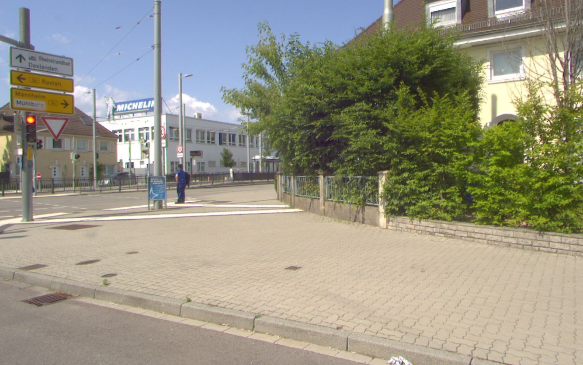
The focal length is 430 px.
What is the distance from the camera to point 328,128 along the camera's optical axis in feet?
38.6

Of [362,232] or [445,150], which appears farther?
[362,232]

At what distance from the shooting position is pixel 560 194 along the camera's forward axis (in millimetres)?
6387

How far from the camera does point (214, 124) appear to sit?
75.3 metres

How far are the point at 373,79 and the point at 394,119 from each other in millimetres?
1308

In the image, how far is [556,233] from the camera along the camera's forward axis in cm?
636

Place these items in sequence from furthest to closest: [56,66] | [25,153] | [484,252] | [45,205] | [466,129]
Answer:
[25,153] → [45,205] → [56,66] → [466,129] → [484,252]

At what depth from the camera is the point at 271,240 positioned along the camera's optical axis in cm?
862

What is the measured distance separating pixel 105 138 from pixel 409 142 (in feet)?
176

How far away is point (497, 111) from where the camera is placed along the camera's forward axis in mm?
16389

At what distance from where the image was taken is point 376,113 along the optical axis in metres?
9.48

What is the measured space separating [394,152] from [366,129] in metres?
1.11

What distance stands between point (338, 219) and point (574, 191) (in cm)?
622

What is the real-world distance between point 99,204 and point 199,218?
9427 mm

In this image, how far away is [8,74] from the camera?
12840 mm

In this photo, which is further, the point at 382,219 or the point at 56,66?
the point at 56,66

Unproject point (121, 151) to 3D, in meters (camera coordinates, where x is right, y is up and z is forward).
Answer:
(-27.44, 4.83, 70.36)

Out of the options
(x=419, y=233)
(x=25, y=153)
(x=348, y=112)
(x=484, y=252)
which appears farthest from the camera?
(x=25, y=153)

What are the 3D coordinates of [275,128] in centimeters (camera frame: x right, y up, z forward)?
(-53, 182, 1493)

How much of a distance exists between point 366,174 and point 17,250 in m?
7.47

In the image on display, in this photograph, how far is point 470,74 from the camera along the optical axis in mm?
13629

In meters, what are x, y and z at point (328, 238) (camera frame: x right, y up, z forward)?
(0.74, -1.06, 8.47)

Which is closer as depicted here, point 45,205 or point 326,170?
point 326,170
